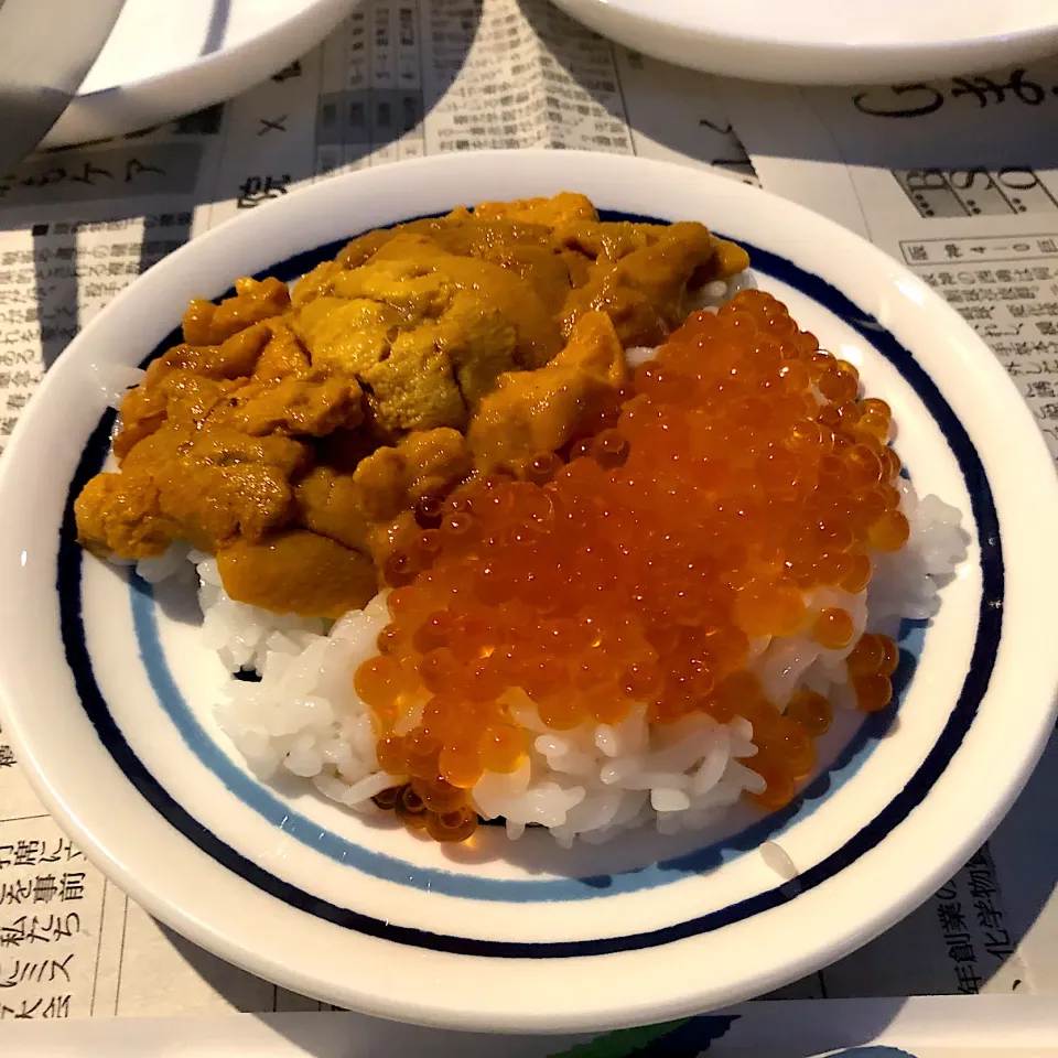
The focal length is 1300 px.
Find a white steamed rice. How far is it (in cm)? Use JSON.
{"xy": [557, 766], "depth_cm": 21.8}
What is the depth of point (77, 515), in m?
0.237
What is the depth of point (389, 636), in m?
0.222
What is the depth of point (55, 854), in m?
0.236
